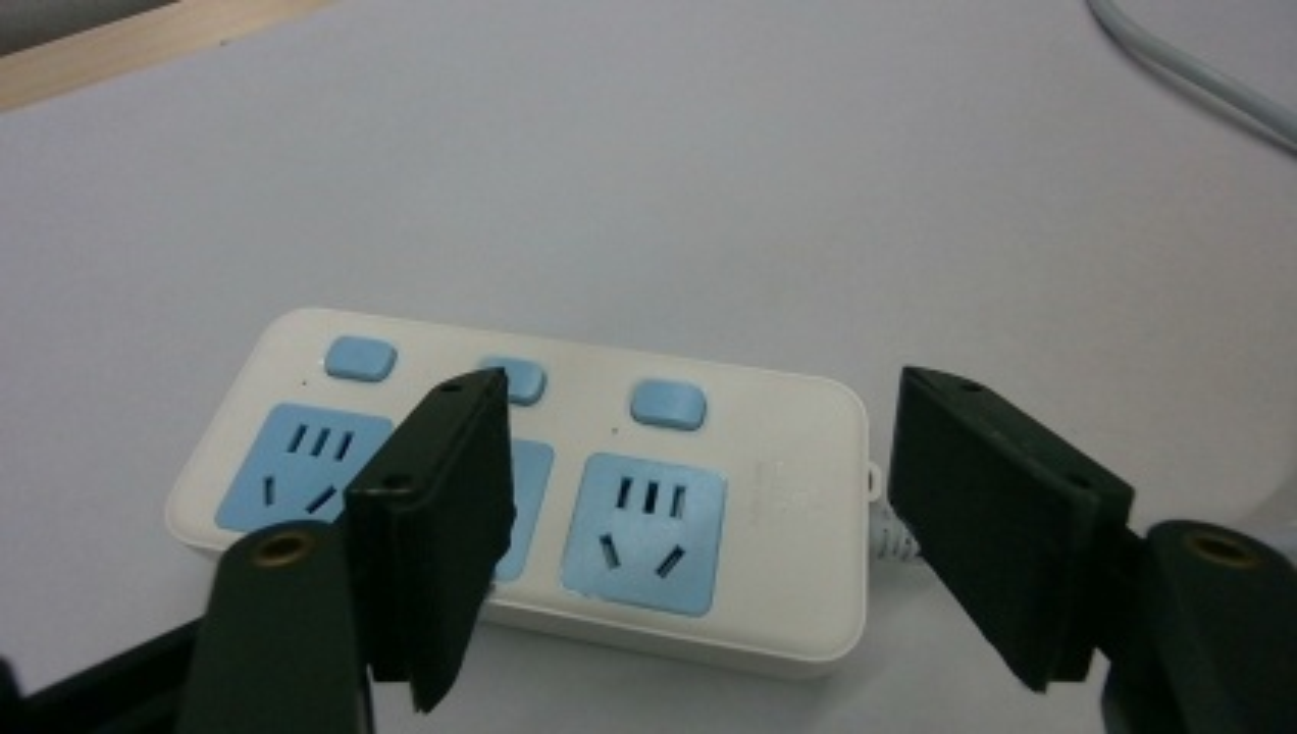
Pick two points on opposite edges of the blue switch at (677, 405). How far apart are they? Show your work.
True size ≈ 1.8 cm
Opposite edges: (631, 405), (705, 405)
Size in the image = 705 - 631 = 74 px
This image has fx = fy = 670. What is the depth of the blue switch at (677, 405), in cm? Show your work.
Depth = focal length * true size / size in the image = 670 * 1.8 / 74 = 16.3 cm
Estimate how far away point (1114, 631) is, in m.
0.069
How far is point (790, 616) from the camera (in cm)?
14.2
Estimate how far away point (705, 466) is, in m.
0.161
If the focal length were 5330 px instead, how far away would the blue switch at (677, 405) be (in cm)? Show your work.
Depth = focal length * true size / size in the image = 5330 * 1.8 / 74 = 129.6 cm
